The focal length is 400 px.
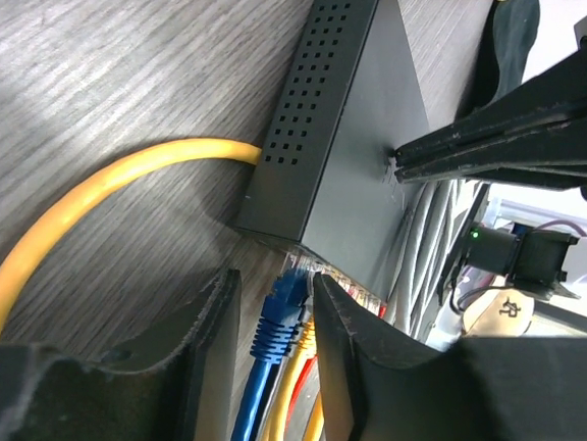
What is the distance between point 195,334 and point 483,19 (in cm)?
38.0

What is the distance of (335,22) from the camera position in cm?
13.9

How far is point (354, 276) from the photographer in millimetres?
168

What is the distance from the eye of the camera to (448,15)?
274 mm

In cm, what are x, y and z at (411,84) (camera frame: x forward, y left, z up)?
(17.9, -5.2, 6.0)

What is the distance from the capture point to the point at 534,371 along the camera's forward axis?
0.033 m

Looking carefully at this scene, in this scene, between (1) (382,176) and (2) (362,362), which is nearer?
(2) (362,362)

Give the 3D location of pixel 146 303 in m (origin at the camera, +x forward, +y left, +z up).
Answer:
(0.122, 0.045, -0.026)

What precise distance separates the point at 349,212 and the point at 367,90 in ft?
0.143

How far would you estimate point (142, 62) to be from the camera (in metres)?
0.098

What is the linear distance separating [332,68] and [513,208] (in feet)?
2.853

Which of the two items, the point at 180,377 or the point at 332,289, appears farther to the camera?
the point at 332,289

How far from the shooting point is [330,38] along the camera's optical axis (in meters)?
0.138

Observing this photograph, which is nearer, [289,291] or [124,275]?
[124,275]

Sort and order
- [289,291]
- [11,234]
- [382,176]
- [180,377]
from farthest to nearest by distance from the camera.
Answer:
[382,176] > [289,291] > [11,234] > [180,377]

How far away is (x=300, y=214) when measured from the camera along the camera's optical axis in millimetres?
123

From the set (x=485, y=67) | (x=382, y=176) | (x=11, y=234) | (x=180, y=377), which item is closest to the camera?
(x=180, y=377)

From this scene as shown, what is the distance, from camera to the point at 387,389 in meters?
0.046

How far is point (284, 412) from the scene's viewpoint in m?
0.176

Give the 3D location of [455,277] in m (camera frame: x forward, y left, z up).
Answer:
(0.563, -0.226, -0.079)

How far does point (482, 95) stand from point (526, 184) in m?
0.233

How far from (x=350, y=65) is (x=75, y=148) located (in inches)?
3.39

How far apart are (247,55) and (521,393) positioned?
0.121 meters
